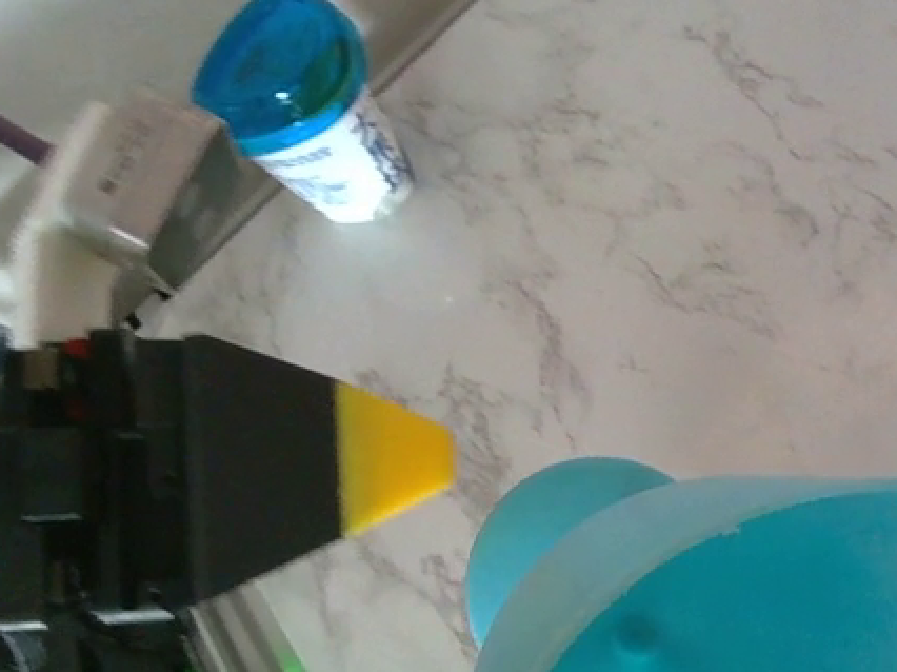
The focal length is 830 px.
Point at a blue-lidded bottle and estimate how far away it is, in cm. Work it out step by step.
Pixel: (285, 72)
Opposite edges: (233, 22), (405, 195)
Apparent size = sqrt((405 - 233)**2 + (195 - 22)**2) = 244 px
True size ~ 12.7 cm
Distance from the camera = focal length * true size / apparent size = 830 * 12.7 / 244 = 43.2 cm
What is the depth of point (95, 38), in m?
0.49
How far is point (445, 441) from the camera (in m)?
0.21
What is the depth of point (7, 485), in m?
0.17
